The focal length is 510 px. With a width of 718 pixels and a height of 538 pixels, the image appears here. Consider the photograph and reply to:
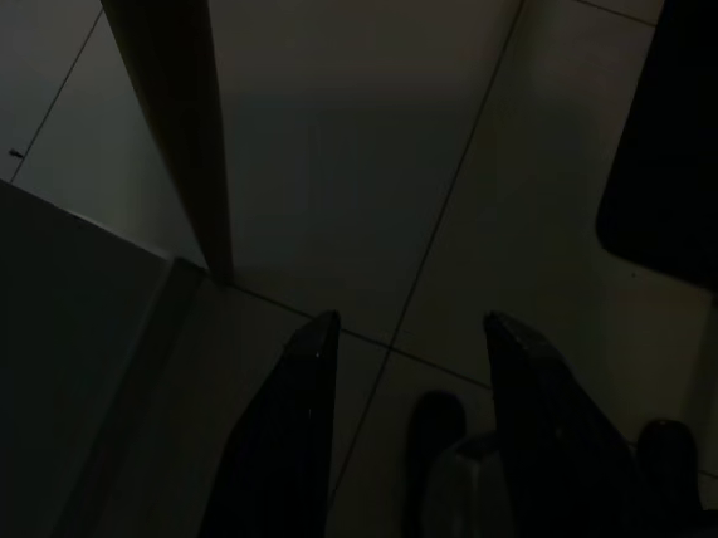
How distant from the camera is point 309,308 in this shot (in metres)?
0.667

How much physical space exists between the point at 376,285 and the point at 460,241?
0.128 meters

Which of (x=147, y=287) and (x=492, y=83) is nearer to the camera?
(x=147, y=287)

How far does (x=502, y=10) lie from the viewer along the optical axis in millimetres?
733

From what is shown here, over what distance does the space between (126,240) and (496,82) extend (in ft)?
1.753

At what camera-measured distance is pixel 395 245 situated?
0.676m

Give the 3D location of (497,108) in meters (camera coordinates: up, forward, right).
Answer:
(0.228, 0.708, 0.197)

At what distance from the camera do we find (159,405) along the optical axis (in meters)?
0.655

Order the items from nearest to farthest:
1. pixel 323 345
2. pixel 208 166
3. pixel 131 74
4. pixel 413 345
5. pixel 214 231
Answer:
pixel 323 345
pixel 131 74
pixel 208 166
pixel 214 231
pixel 413 345

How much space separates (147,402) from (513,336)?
659 millimetres

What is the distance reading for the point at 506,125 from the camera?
70.3cm

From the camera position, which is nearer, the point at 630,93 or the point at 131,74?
the point at 131,74

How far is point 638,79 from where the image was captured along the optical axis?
2.312 ft

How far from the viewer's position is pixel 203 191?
40.5 centimetres

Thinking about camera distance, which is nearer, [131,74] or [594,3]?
[131,74]

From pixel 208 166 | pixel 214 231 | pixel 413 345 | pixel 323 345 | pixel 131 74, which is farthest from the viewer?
pixel 413 345

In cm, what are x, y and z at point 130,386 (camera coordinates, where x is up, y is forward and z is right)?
(-14.1, 60.7, -27.4)

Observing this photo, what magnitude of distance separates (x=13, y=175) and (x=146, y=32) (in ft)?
2.056

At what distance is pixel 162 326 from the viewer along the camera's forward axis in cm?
62.7

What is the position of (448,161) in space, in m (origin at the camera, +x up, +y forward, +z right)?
(0.149, 0.696, 0.125)

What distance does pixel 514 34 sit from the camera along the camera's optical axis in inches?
28.58

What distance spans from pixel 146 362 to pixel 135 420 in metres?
0.087
